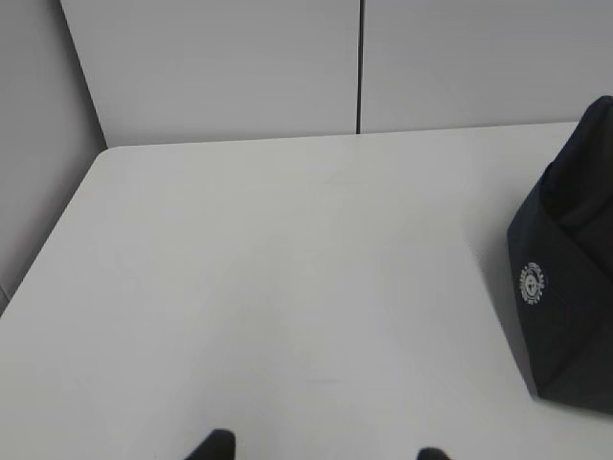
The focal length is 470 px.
Q: Compute the depth of pixel (x=525, y=158) in camera coordinates.
A: 22.8in
Q: How much further from the lens than pixel (x=40, y=357) is pixel (x=296, y=179)?
A: 6.8in
Q: Is pixel (x=278, y=123) located more distant from the camera compared to pixel (x=509, y=173)? (Y/N)
A: Y
